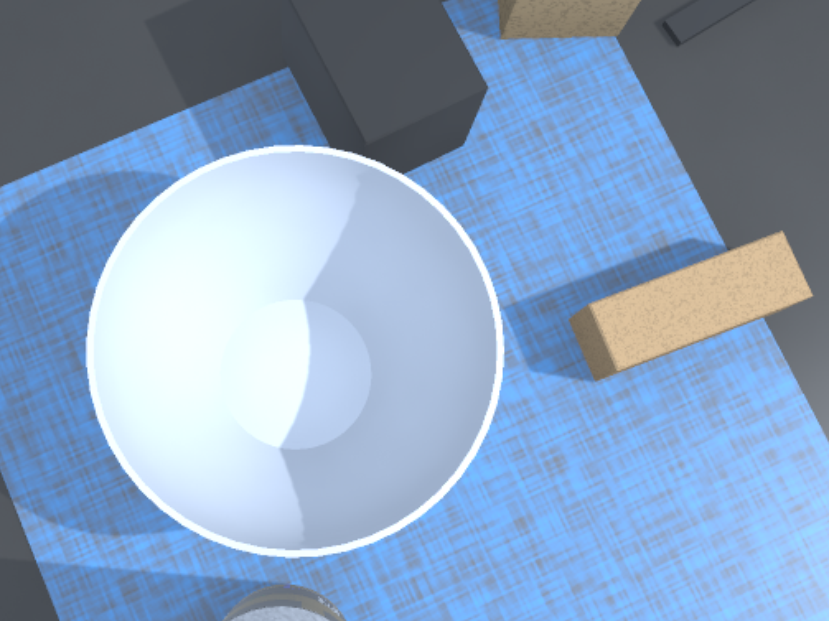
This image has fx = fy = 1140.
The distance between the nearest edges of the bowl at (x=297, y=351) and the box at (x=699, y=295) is 51 millimetres.
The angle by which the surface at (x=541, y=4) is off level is 90 deg.
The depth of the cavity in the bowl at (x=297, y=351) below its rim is 72 millimetres.
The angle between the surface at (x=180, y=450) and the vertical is 30 deg.
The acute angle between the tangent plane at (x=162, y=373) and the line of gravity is 32 deg.
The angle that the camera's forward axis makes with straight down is 12 deg.
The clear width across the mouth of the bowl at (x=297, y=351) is 134 millimetres.
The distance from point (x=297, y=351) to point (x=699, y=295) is 153 millimetres.
